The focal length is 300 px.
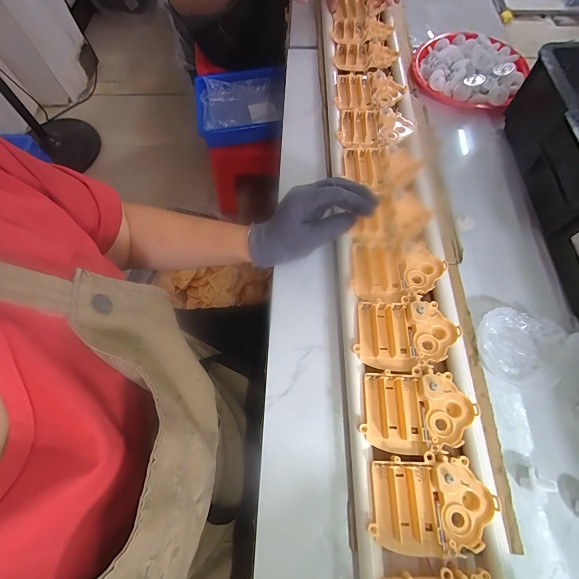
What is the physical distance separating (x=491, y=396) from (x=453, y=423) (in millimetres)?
69

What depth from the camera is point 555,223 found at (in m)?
0.36

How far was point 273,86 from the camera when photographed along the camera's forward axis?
2.942 ft

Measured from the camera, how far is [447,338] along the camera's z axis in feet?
1.01

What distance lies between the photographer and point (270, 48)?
80.9 cm

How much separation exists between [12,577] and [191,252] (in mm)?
292

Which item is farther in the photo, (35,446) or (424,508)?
(424,508)

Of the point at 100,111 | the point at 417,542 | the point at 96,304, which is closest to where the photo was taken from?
the point at 96,304

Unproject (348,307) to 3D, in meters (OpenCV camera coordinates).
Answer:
(0.063, 0.020, 0.326)

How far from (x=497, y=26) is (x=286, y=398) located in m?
0.80

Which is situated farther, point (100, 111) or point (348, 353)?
point (100, 111)

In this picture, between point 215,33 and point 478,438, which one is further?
point 215,33

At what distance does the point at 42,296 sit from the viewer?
0.17m

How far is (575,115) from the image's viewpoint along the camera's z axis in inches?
13.01

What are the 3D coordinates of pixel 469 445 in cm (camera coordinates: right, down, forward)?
(16.1, 13.9, 26.9)

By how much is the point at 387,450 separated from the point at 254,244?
0.808ft

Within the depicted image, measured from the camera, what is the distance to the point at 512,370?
1.050ft

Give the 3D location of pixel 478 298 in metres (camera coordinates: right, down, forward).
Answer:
(0.225, 0.010, 0.359)

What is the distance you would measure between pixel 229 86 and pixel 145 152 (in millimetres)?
945

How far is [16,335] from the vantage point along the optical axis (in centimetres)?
16.0

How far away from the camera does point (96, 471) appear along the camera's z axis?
0.15 m

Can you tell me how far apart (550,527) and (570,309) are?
0.23 m

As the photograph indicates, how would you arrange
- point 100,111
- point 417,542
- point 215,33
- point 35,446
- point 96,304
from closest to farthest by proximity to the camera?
point 35,446 → point 96,304 → point 417,542 → point 215,33 → point 100,111
